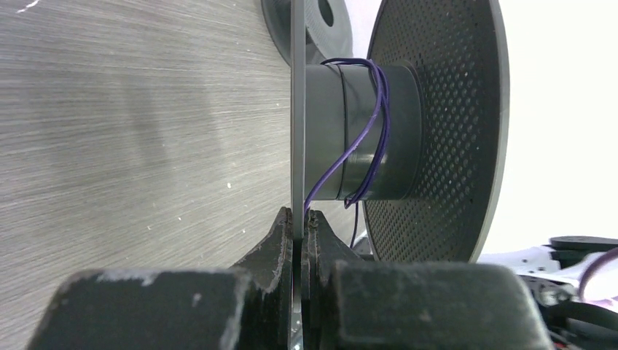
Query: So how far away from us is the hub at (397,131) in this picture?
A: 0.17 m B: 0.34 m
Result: A
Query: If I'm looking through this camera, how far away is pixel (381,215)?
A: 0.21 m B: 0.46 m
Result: A
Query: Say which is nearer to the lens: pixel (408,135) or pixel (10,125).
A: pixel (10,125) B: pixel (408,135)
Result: B
